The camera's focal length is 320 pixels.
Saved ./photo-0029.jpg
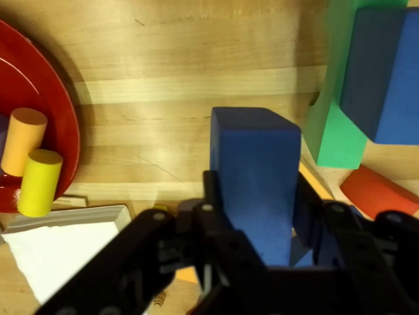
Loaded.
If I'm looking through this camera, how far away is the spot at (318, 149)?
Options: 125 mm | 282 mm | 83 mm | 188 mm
282 mm
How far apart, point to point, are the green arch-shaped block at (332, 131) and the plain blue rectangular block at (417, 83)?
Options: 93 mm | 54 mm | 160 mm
93 mm
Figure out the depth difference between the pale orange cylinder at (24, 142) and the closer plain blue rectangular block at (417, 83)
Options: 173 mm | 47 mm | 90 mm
173 mm
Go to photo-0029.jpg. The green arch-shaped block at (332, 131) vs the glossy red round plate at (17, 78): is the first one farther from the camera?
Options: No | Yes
No
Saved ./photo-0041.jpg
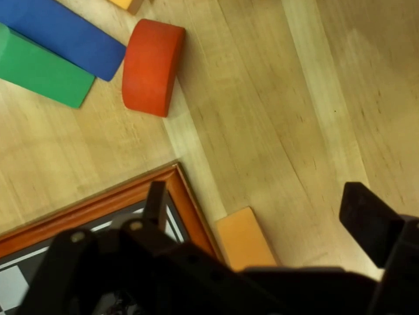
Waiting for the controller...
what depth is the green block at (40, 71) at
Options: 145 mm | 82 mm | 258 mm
258 mm
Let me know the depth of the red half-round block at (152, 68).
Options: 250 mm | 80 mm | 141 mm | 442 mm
250 mm
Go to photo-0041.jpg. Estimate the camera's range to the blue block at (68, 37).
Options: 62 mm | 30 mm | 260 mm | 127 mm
260 mm
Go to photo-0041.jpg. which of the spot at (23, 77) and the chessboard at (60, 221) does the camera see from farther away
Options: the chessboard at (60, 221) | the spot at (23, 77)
the chessboard at (60, 221)
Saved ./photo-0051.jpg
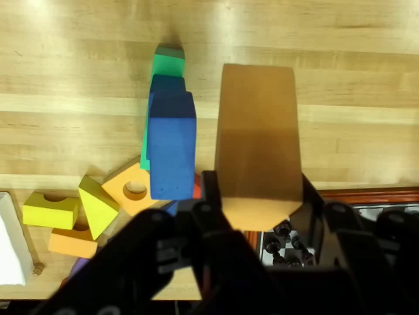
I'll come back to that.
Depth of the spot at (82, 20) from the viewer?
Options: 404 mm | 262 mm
404 mm
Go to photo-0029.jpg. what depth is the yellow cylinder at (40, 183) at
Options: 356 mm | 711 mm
356 mm
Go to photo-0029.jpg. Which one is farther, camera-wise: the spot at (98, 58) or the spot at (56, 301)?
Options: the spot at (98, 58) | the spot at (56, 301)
the spot at (98, 58)
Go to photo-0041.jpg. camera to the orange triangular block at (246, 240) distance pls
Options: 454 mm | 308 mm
308 mm
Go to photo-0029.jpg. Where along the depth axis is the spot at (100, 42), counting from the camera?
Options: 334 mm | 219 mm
334 mm
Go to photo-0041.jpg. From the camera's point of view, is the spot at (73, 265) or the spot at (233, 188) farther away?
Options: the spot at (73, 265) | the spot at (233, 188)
the spot at (233, 188)
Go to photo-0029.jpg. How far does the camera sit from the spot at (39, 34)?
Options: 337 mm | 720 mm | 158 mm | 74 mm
337 mm
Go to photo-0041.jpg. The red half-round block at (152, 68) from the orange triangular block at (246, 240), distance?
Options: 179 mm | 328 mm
179 mm
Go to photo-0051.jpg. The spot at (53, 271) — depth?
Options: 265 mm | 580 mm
580 mm
